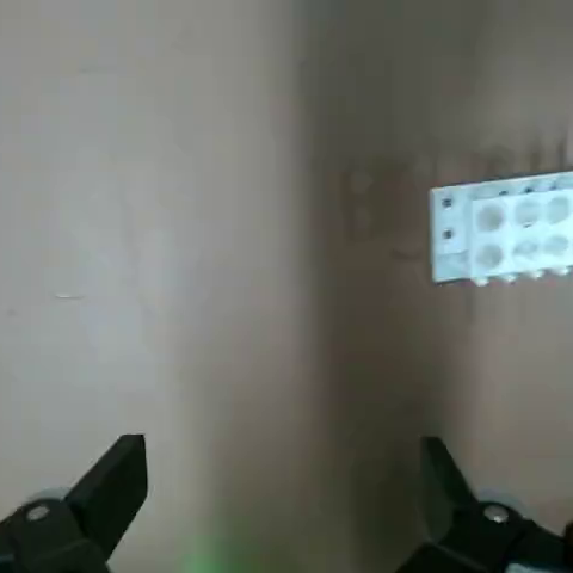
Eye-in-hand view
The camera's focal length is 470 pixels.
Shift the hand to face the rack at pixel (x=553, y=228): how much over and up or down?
8.4 inches to the right, 3.0 inches up.
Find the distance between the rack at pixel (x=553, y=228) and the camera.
15.6 inches.
